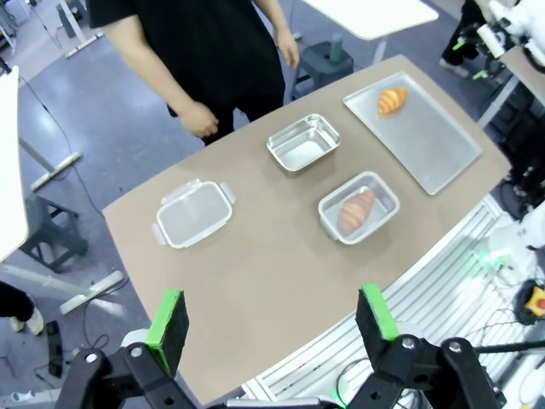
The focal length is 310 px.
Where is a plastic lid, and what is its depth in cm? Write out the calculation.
Position in the image: (196, 210)
Edge pixels: (161, 232), (230, 191)
Size in the image = √((230 - 161)² + (232 - 191)²) = 80 px
Physical size ≈ 21.2 cm
Distance = focal length · physical size / size in the image = 310 · 21.2 / 80 = 82.2 cm
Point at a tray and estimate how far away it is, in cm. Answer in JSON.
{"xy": [430, 144], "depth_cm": 87.1}
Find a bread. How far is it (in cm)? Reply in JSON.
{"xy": [356, 209], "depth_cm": 77.0}
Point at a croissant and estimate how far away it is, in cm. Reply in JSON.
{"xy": [392, 98], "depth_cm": 88.6}
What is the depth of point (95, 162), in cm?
189.6
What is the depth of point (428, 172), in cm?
83.3
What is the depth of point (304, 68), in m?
1.705
